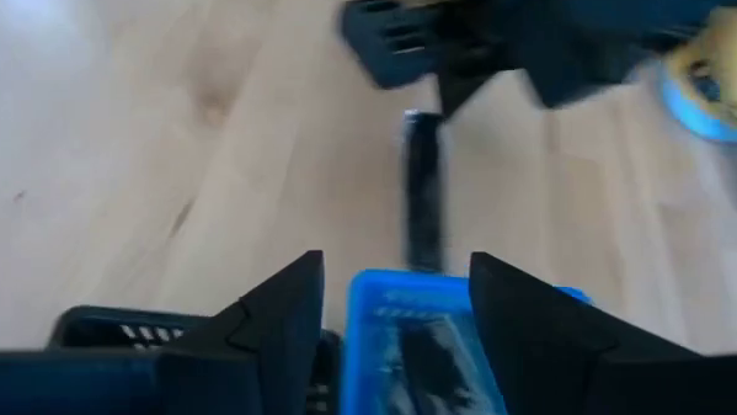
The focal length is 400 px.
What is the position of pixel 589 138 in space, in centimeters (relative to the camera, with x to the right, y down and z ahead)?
(18.0, -5.6, 32.3)

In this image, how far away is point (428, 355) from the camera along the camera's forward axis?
0.210 m

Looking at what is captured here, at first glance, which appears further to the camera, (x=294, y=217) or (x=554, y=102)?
(x=294, y=217)

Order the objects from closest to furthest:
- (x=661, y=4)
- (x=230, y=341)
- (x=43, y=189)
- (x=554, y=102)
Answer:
(x=230, y=341) < (x=661, y=4) < (x=554, y=102) < (x=43, y=189)

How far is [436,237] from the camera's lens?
25.7cm

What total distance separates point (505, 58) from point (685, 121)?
0.846 feet

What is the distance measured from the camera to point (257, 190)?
24.8cm

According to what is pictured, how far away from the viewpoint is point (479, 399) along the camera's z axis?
0.200m

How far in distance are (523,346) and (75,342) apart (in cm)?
15.9

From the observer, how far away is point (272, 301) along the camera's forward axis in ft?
0.243

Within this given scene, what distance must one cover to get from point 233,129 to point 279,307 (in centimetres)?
21.8

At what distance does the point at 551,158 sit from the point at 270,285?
0.282 metres

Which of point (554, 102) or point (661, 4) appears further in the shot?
point (554, 102)

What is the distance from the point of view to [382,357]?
0.206 meters

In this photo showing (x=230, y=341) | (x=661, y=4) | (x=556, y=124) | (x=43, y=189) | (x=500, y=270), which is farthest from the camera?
(x=556, y=124)

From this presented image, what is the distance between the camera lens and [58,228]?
216mm

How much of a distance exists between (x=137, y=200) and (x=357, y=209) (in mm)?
131

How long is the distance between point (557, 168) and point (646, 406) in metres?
0.280

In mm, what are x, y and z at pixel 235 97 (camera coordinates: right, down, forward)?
(-93, -77, 276)

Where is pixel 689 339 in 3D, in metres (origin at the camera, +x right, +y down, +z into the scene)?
(0.208, 0.085, 0.259)

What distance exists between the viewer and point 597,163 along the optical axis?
31.3 cm

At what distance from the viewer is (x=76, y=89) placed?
255 millimetres

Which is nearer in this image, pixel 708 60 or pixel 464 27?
pixel 464 27
